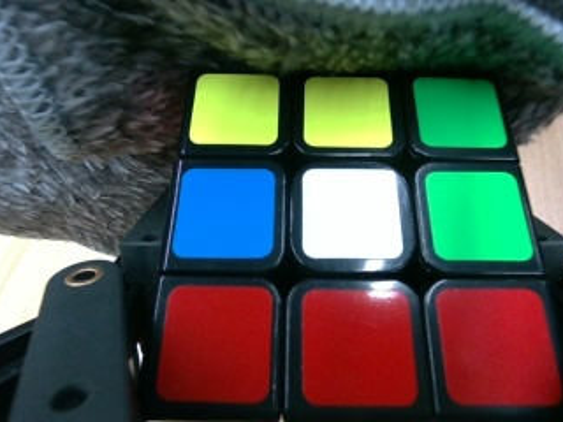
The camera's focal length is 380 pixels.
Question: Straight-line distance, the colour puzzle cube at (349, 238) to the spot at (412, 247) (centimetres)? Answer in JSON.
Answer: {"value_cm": 1.2}

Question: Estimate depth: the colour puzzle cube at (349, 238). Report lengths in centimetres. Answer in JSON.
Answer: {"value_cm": 7.1}

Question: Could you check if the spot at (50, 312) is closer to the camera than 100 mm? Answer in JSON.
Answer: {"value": true}

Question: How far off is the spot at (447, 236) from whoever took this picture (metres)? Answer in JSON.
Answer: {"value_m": 0.069}

